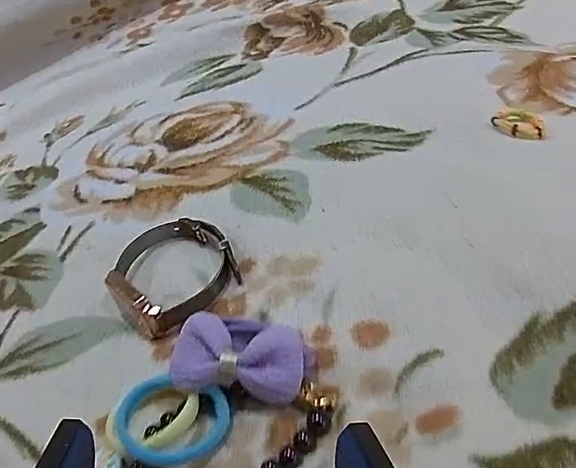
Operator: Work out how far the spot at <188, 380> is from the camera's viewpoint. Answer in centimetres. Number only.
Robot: 18.2
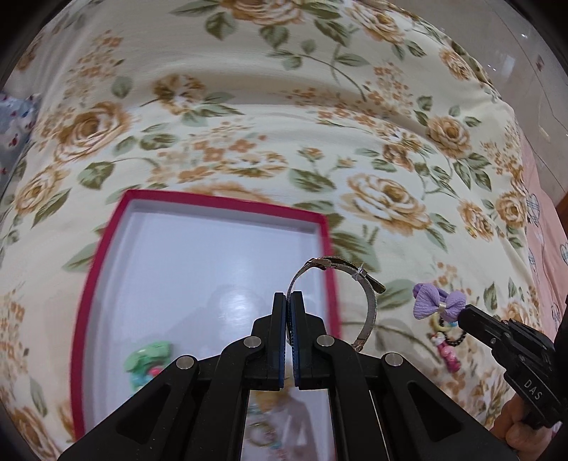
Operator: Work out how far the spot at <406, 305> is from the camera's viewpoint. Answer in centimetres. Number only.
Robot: 21.7
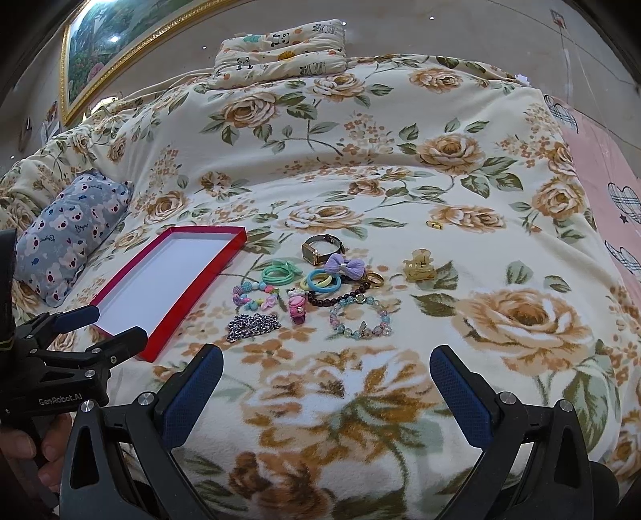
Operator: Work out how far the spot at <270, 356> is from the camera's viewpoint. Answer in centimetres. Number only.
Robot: 22.0
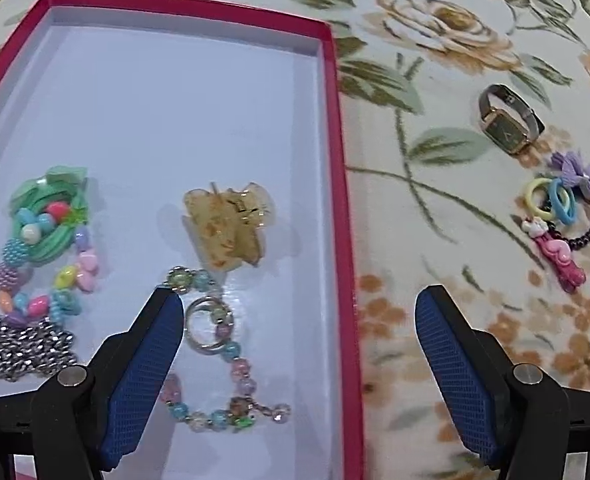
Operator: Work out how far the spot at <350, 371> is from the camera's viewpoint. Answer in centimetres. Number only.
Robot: 16.8
